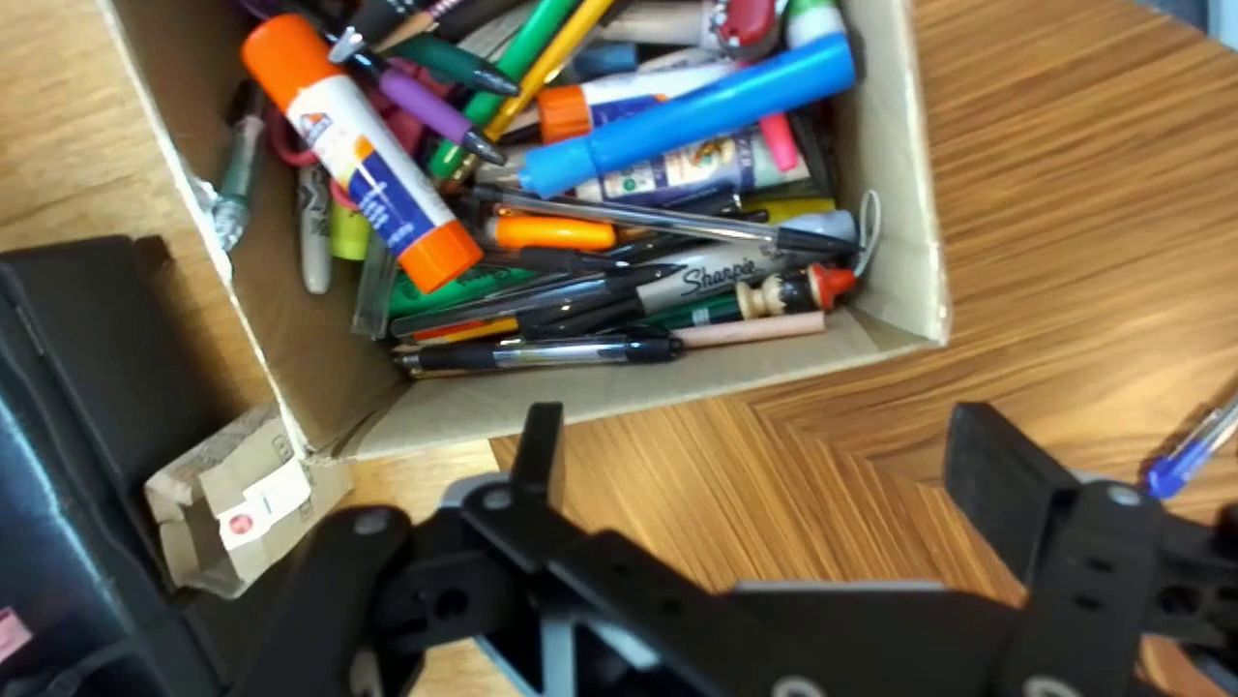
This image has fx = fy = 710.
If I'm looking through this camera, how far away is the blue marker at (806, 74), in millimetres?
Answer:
236mm
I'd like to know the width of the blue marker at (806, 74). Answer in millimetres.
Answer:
16mm
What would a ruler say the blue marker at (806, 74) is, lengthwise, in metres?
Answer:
0.120m
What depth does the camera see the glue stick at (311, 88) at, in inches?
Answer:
9.8in
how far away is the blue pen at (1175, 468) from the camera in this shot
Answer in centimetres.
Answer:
32.2cm
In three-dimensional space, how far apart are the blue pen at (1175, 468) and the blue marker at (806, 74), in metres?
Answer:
0.253m
